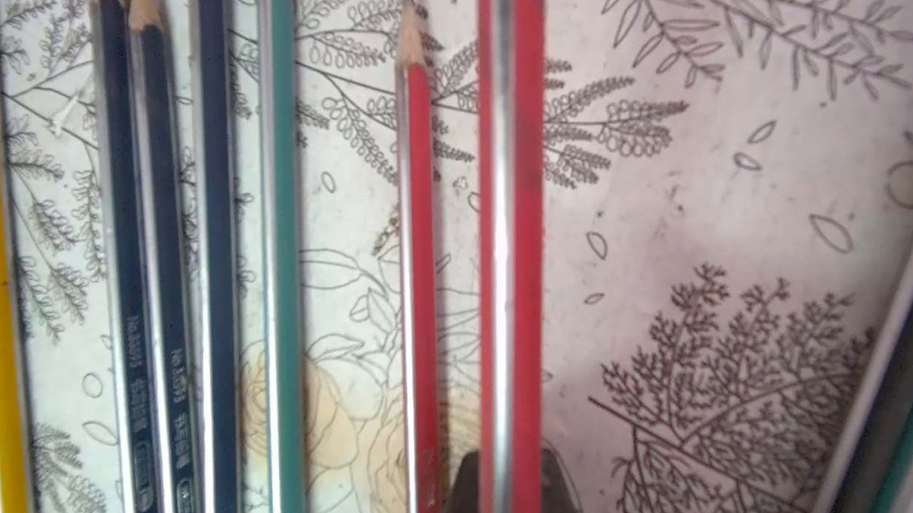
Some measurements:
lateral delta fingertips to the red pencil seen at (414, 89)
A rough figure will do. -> Best guess: 2 centimeters left.
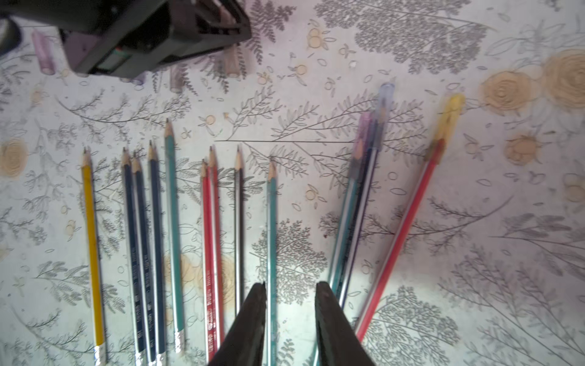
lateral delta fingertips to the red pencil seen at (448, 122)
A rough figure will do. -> Best guess: 11 centimeters right.
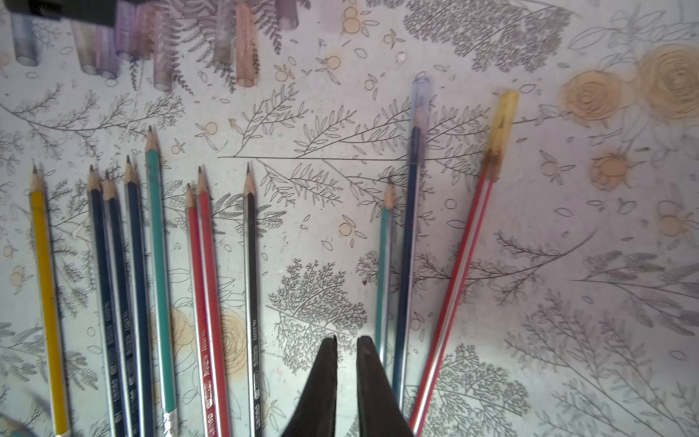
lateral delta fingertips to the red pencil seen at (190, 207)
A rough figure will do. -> Best guess: 10 centimeters left.
